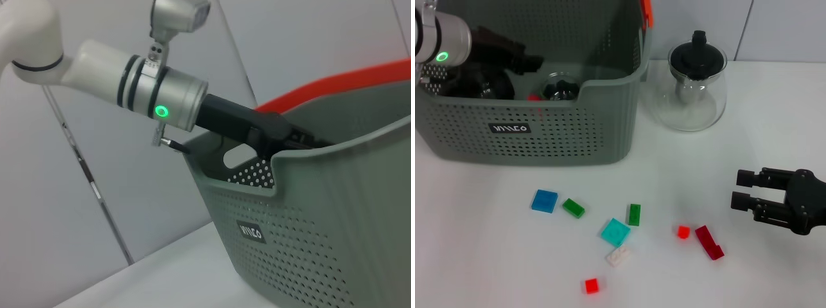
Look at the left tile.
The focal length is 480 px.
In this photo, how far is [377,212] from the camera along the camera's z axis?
33.4cm

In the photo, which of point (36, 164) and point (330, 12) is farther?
point (36, 164)

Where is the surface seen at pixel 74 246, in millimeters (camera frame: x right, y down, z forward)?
(-237, 169, 861)

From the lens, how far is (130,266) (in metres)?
0.88

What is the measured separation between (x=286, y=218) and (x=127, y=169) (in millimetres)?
516

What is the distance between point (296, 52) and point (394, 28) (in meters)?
0.20

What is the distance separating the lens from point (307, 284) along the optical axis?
1.433ft

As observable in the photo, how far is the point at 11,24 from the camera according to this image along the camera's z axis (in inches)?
18.70

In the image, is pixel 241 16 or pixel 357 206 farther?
pixel 241 16

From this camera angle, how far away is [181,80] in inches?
20.34

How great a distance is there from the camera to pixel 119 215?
2.893 ft

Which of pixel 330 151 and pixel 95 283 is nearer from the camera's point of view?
pixel 330 151

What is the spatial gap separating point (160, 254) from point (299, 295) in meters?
0.45

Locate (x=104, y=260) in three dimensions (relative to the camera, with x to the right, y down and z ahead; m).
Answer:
(-0.187, 0.198, 0.880)

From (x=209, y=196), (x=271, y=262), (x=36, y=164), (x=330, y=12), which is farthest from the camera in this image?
(x=36, y=164)

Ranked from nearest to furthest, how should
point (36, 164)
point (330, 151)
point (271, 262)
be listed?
point (330, 151) → point (271, 262) → point (36, 164)

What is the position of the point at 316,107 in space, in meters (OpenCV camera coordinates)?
(0.161, -0.067, 0.699)

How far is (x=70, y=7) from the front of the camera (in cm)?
82.2

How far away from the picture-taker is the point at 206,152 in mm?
655

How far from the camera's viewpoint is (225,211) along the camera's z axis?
1.782ft

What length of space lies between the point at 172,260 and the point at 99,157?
22.7cm

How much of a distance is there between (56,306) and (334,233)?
635 mm

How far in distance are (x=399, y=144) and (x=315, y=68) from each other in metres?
0.45
